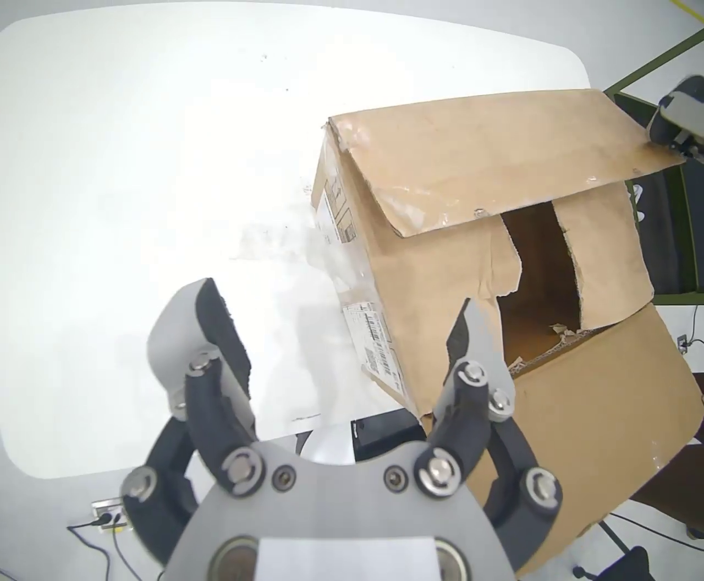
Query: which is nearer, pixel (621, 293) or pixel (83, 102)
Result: pixel (621, 293)
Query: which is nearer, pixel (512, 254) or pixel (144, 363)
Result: pixel (512, 254)
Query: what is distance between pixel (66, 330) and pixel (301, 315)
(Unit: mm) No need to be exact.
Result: about 271 mm
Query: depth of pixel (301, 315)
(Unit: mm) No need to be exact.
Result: about 341 mm
